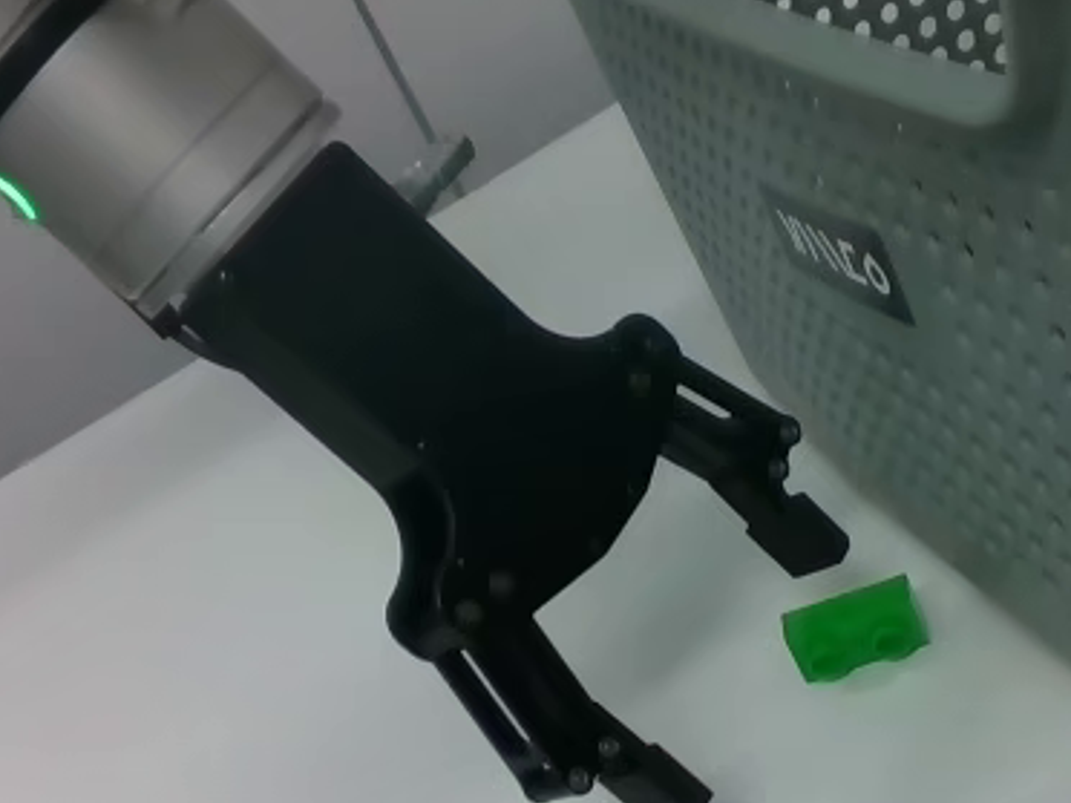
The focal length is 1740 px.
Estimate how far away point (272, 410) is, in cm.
64.7
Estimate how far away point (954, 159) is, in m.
0.274
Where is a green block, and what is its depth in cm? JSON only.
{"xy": [876, 625], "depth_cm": 40.1}
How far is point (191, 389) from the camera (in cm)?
69.1
